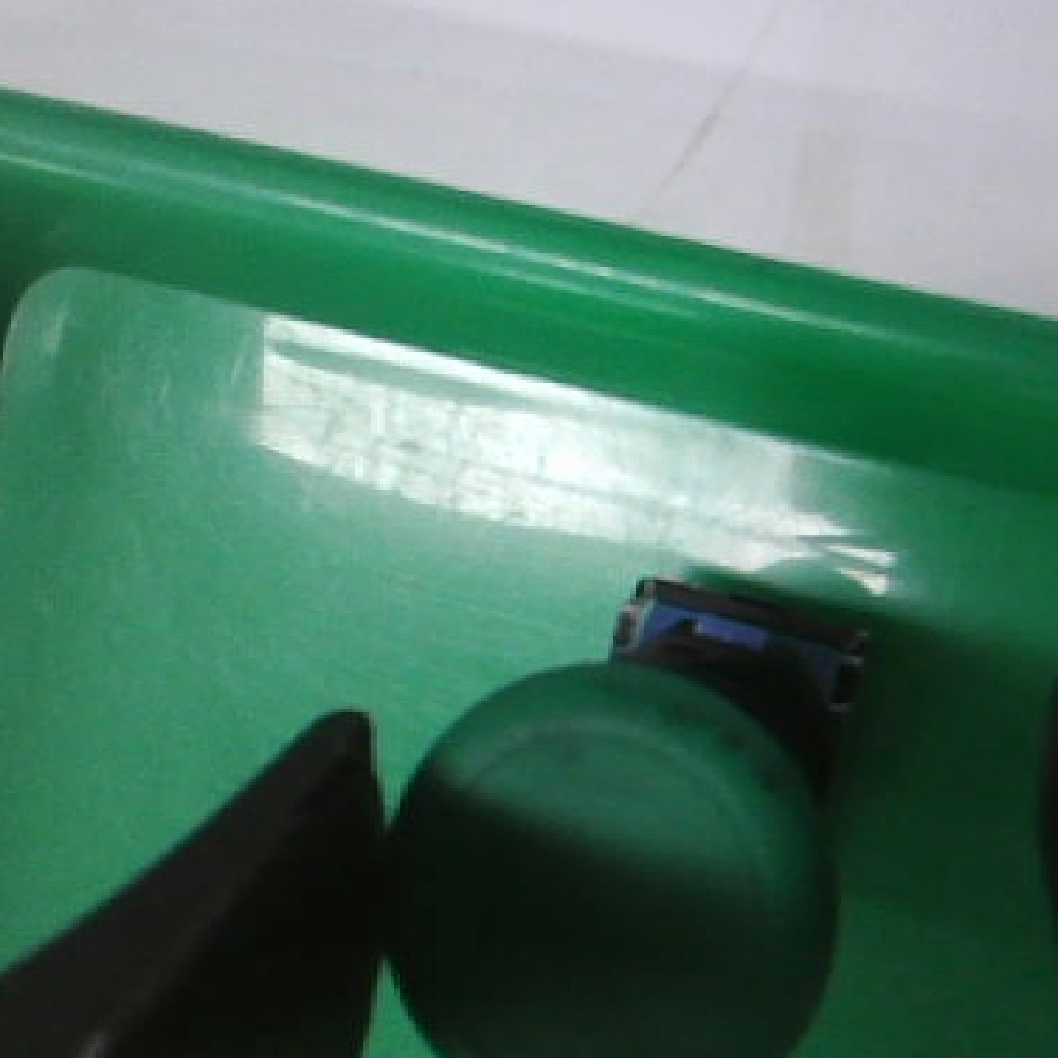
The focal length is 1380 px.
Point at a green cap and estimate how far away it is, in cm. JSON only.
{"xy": [614, 893], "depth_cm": 11.0}
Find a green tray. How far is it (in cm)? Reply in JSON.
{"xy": [209, 440], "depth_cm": 20.4}
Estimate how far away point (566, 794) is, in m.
0.111
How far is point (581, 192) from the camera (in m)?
0.196
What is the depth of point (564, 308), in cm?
17.5
